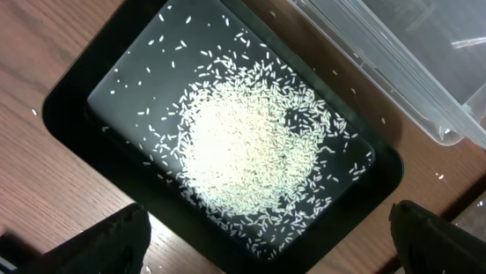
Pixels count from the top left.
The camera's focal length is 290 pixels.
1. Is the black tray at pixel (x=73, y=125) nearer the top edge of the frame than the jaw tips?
Yes.
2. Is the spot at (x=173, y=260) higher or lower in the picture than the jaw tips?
The spot at (x=173, y=260) is lower in the picture.
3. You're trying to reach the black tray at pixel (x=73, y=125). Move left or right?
My answer: left.
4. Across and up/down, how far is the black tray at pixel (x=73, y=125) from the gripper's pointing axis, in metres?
It's 0.177m to the left and 0.050m down.
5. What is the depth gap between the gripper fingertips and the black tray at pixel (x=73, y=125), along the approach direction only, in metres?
Something like 0.157m.
